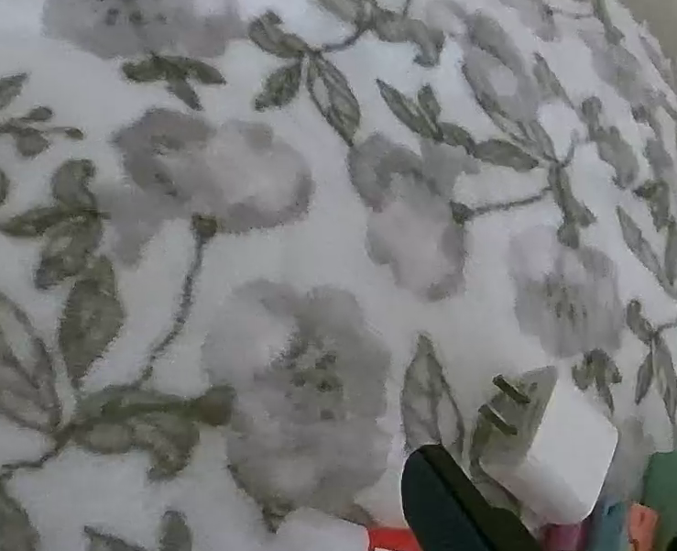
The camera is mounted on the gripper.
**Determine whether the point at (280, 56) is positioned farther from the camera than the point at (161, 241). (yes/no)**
yes

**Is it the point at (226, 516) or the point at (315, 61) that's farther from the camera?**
point at (315, 61)

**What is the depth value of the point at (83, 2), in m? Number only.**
0.171

